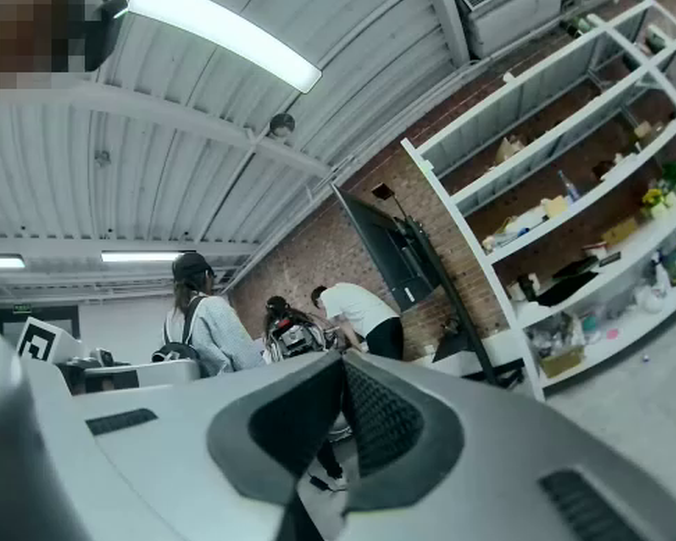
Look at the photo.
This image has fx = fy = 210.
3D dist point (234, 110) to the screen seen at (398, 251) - 1.8 m
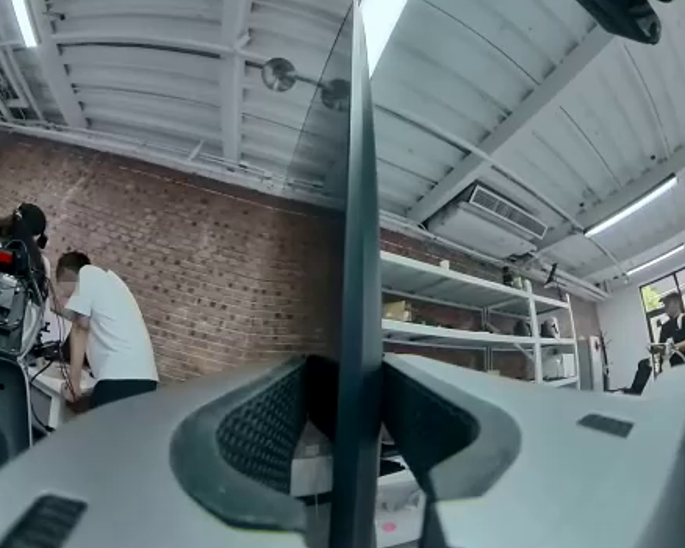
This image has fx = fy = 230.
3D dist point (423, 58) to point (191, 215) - 2.1 m
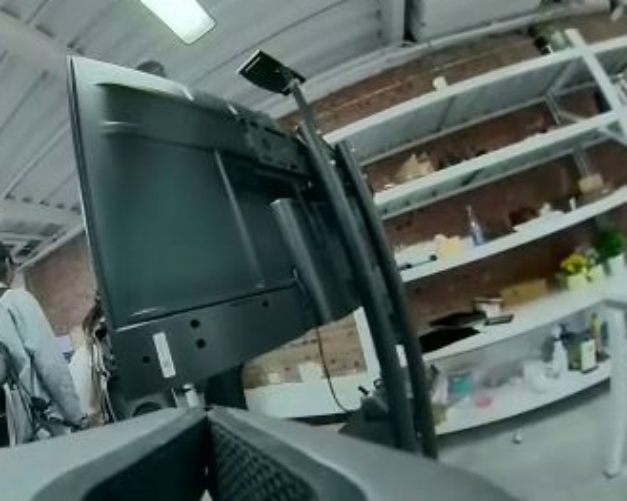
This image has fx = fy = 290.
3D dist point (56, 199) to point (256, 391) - 3.2 m
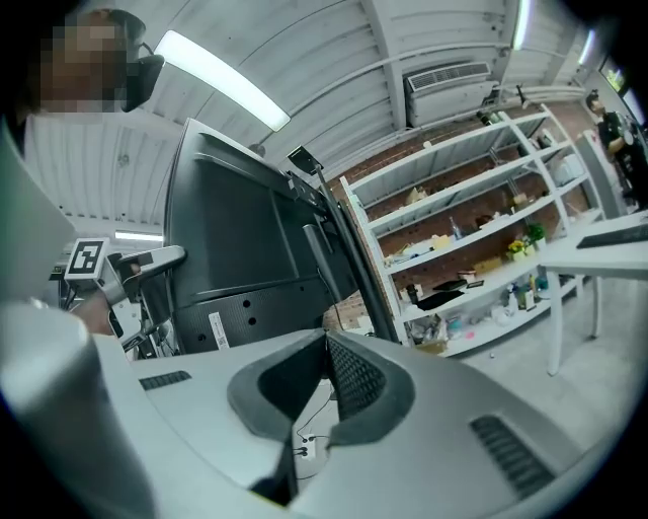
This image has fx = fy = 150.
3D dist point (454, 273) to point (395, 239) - 0.8 m
